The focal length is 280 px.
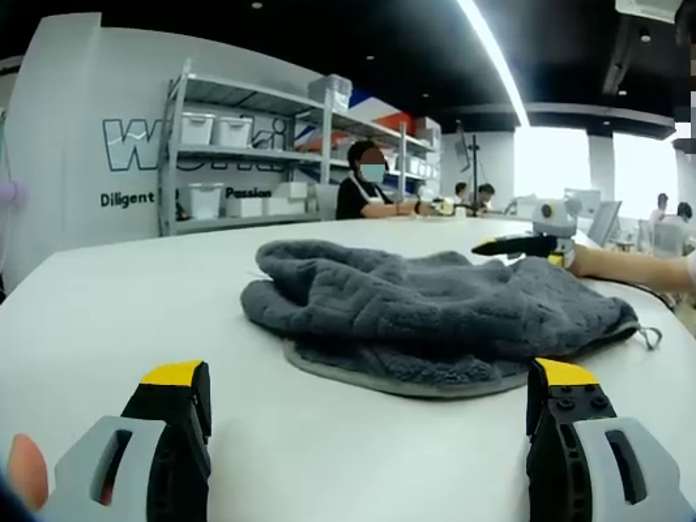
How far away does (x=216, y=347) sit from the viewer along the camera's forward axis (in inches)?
7.79

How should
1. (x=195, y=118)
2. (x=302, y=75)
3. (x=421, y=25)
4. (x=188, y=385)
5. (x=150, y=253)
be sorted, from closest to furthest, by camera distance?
(x=188, y=385), (x=150, y=253), (x=195, y=118), (x=421, y=25), (x=302, y=75)

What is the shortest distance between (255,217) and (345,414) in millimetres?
2271

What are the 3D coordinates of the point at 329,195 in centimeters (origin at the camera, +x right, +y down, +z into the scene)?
(-12.5, -43.8, 181.3)

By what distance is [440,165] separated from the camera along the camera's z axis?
5.688 meters

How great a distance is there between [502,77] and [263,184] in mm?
3314

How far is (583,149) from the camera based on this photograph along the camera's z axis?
152.55 inches

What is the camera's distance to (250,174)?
2714mm

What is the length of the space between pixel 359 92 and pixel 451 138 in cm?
278.0

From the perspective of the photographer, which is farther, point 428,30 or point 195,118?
point 428,30

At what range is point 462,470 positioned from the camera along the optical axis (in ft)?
0.296

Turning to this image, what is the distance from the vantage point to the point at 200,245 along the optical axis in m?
0.652

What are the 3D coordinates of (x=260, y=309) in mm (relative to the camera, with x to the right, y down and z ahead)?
(-79, 44, 238)

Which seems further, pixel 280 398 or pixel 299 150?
pixel 299 150

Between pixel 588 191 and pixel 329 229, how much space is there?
18.180ft

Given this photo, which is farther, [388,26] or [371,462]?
[388,26]

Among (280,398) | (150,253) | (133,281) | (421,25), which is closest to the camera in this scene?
(280,398)

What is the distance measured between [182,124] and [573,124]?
656.4 cm

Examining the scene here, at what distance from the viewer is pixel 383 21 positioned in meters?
2.133

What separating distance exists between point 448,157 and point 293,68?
162.00 inches

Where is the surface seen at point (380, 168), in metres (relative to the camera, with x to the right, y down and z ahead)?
(0.205, -0.587, 1.694)

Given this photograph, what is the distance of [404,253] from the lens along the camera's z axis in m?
0.566

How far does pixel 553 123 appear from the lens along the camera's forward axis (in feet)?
13.546
